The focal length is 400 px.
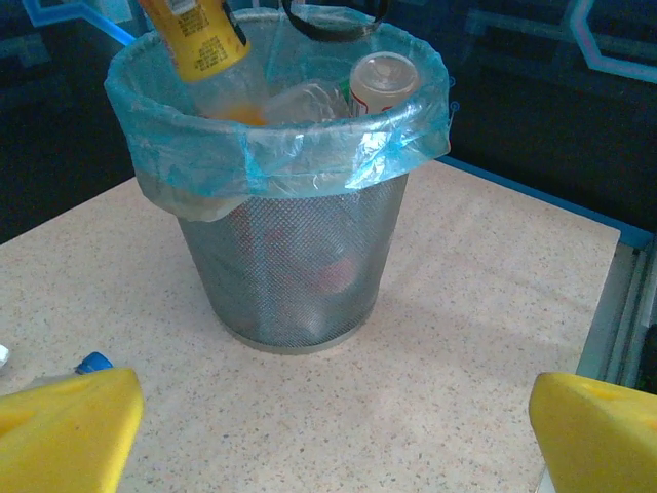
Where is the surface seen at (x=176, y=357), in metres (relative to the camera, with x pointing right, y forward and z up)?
(-0.168, 0.440, -0.124)

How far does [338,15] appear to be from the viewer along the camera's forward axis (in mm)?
390

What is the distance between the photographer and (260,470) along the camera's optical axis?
0.360 metres

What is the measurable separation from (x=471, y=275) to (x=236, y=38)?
15.96 inches

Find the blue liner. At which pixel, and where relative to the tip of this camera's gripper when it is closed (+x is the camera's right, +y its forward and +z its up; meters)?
(278, 155), offset (-0.030, 0.140, 0.087)

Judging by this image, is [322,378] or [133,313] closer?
[322,378]

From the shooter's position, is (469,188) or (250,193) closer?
(250,193)

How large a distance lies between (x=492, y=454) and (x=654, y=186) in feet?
1.602

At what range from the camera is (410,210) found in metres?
0.636

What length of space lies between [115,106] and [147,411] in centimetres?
29.1

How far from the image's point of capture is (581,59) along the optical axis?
0.559 metres

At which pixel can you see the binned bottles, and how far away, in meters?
[385, 77], 0.322 meters

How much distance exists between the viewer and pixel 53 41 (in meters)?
0.510

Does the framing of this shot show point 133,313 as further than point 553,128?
No

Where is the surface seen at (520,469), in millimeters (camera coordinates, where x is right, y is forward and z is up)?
(177, 364, -206)

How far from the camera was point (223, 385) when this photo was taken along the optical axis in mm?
417

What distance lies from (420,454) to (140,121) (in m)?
0.363

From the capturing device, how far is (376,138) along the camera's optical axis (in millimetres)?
248

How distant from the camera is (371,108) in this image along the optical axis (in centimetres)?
32.0
